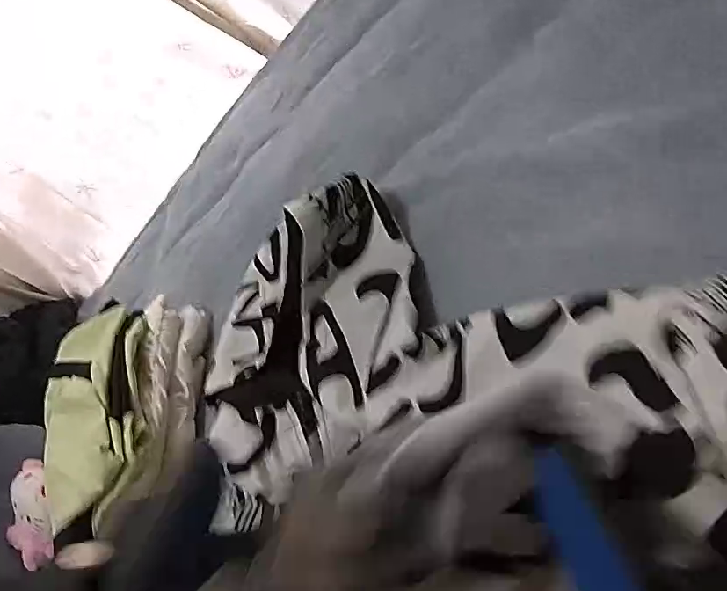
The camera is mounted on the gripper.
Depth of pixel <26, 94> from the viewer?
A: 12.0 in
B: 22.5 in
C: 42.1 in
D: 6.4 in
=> C
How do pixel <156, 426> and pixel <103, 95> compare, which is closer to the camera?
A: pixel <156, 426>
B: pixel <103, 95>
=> A
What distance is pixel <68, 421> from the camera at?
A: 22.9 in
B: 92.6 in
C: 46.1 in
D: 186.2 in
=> A
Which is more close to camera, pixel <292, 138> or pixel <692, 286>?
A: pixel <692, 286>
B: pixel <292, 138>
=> A
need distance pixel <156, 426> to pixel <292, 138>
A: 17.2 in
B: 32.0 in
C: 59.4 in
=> A
